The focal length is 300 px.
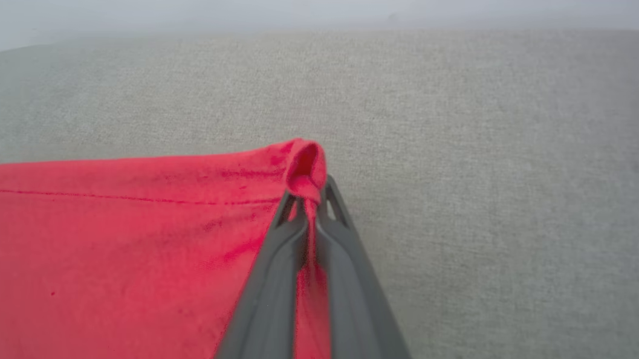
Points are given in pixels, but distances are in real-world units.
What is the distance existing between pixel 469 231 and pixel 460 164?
4.8cm

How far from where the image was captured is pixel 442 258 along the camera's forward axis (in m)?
0.18

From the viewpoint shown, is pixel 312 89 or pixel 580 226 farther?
pixel 312 89

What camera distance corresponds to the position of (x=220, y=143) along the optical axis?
0.24 metres

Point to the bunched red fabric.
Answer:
(105,253)

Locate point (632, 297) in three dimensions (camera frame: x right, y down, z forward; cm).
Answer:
(17.0, 6.5, 15.8)

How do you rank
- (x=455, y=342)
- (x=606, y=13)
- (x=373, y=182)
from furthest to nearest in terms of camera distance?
(x=606, y=13), (x=373, y=182), (x=455, y=342)

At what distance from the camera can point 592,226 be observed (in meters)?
0.18

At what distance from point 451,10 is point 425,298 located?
15.70 inches

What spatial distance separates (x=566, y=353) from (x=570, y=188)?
97 millimetres

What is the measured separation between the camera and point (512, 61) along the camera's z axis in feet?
0.81

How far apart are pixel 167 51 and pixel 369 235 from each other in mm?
326

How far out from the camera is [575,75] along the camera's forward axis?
0.759 feet

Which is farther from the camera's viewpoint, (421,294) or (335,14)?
(335,14)

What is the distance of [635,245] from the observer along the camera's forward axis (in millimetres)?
169

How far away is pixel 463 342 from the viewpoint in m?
0.16

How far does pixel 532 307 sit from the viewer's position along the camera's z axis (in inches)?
6.41

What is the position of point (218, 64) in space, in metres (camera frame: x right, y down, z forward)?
(-0.108, -0.124, 0.305)
